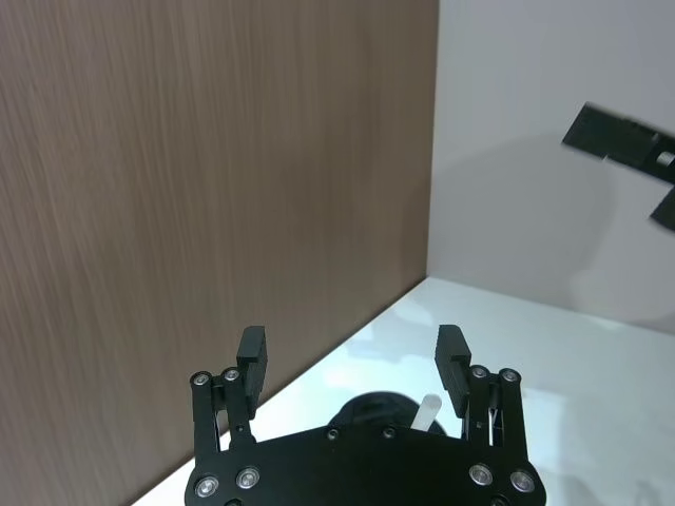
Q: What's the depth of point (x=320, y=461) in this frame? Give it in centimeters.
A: 10.4 cm
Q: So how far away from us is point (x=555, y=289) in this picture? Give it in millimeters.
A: 653 mm
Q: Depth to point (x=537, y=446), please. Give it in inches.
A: 16.0 in
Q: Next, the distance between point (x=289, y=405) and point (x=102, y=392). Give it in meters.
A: 0.212 m
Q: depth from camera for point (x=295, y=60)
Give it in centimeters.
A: 39.7 cm
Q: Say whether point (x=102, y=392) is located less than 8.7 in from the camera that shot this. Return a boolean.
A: false
